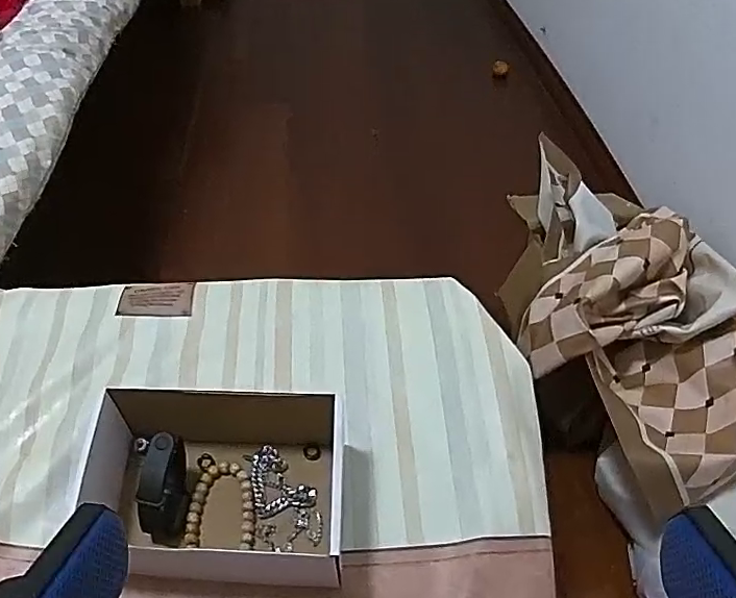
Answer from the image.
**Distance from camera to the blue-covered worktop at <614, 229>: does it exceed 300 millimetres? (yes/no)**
Not visible.

**Work out whether the surface at <287, 133> or the open cardboard box at <106, 452> is the more distant one.**
The surface at <287, 133>.

**Determine the distance from the surface at <639, 300> to the surface at <648, 527>.**
Approx. 318 millimetres.

